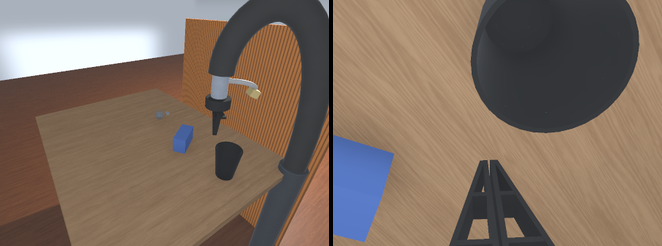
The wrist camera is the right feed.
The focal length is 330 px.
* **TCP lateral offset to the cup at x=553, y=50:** Right by 5.8 centimetres.
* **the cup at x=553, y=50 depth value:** 24.6 centimetres.
